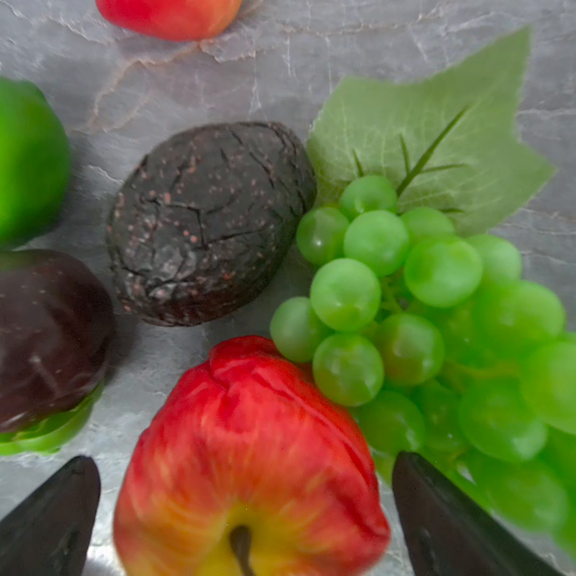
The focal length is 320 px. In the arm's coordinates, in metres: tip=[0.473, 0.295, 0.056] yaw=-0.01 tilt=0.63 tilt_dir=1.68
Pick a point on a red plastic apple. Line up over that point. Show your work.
Red plastic apple: pixel (243, 449)
Where the gripper would land: (240, 469)
Offset right in the picture ≈ 0.003 m
Offset up in the picture ≈ 0.014 m
Picture right, in the arm's axes = (cos(yaw), sin(yaw)) = (cos(-0.01), sin(-0.01)) = (1.000, -0.010)
Picture up, in the arm's axes = (-sin(yaw), cos(yaw)) = (0.010, 1.000)
Move = offset right * picture right + offset up * picture up = 0.003 * (1.000, -0.010) + 0.014 * (0.010, 1.000) = (0.003, 0.014) m
Goal = tip + move = (0.473, 0.295) + (0.003, 0.014) = (0.476, 0.309) m
Length of the move = sqrt(0.003^2 + 0.014^2) = 0.014 m
Lined up to begin with (within 0.02 m)? 0.014 < 0.02, so yes
